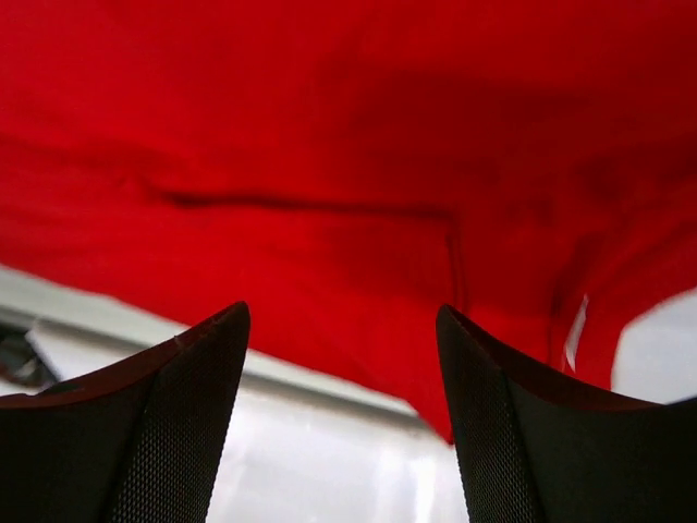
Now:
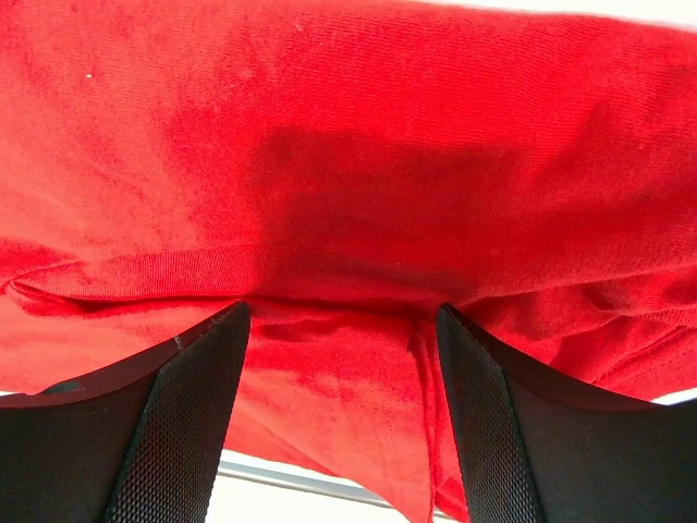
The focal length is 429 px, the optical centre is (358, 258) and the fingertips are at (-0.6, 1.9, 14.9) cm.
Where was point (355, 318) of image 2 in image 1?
[393, 223]
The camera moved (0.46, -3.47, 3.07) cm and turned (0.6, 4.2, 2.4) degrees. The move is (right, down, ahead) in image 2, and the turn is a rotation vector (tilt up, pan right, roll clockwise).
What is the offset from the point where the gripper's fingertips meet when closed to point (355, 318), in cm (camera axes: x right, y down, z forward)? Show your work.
Match in image 1: (393, 223)
Lens distortion: small
Without the rotation = (393, 223) rotated by (-0.6, -4.2, -2.4) degrees = (360, 227)
Shift in y = 227 − 318 = -91 px
Pixels from centre = 227 − 258 = -31 px
Depth = (focal length × move down − pixels from centre × move ahead) ÷ shift = (429 × (-3.47) − (-31) × 3.07) ÷ (-91) = (-1488.63 − (-95.17)) ÷ (-91) = -1393.46 ÷ (-91) = 15.3 cm
Right of the camera = (x − centre x) × depth ÷ focal length = (355 − 358) × 15.3 ÷ 429 = -0.1 cm
Down from the camera = (y − centre y) × depth ÷ focal length = (318 − 258) × 15.3 ÷ 429 = 2.1 cm
Offset = (right, down, depth) − fingertips = (-0.1, 2.1, 15.3) − (-0.6, 1.9, 14.9) = (0.5, 0.2, 0.4) cm
Is that point where the fingertips would close? yes
